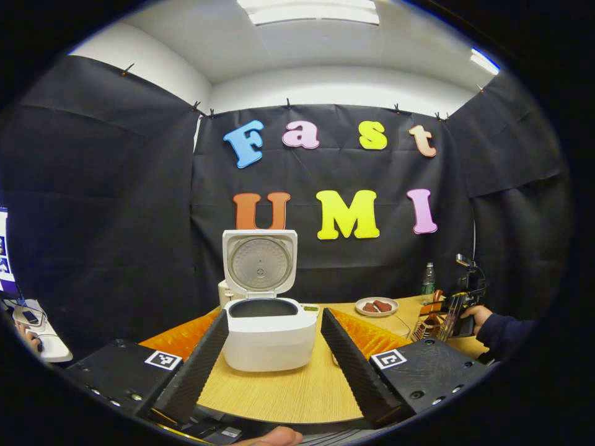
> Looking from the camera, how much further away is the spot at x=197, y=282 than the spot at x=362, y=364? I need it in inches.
by 35.9 inches
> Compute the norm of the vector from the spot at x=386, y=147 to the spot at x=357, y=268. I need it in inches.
Close to 32.5 inches.
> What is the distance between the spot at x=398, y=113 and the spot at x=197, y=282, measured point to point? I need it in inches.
That's roughly 70.9 inches.
